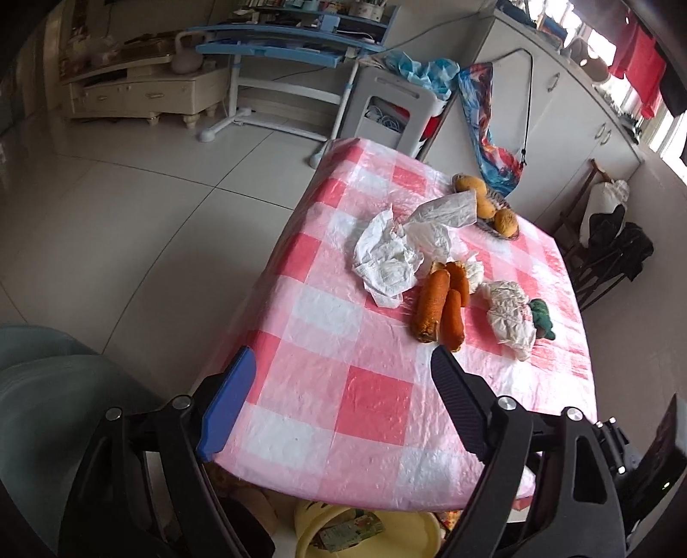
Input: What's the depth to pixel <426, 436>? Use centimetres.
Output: 18.0 centimetres
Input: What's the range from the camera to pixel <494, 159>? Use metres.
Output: 1.002 metres
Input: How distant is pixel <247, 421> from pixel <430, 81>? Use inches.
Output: 47.8 inches
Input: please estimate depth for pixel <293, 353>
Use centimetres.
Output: 19.3 centimetres
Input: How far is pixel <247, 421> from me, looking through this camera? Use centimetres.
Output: 15.3 centimetres
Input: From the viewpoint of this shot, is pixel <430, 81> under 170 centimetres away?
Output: Yes
